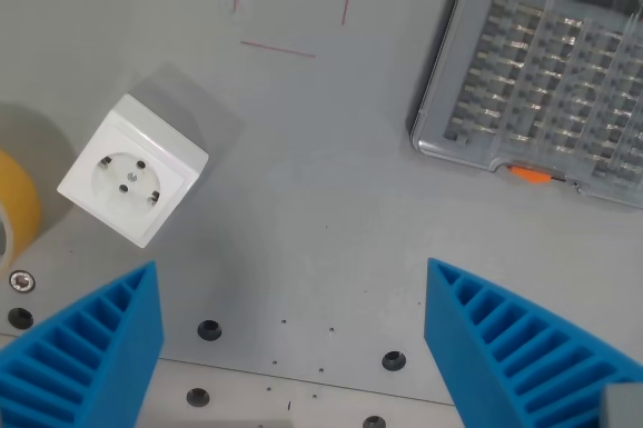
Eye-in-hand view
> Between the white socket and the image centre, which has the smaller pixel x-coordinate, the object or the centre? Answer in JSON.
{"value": "the object"}
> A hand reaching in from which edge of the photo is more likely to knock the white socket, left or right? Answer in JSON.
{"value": "left"}
